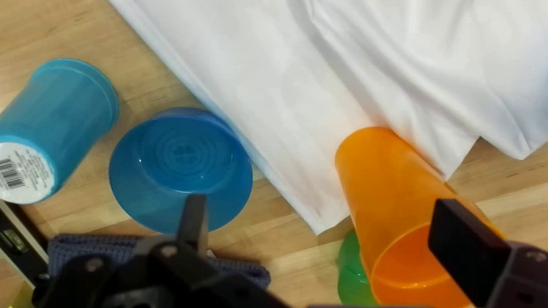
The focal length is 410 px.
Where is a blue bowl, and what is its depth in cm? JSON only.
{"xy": [180, 157], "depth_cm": 37.7}
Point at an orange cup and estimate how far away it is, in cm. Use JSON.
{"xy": [393, 185], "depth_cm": 28.6}
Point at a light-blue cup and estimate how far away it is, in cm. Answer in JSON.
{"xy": [38, 139], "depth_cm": 24.8}
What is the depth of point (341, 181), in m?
0.356
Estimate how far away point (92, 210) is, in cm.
40.8
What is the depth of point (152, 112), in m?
0.356
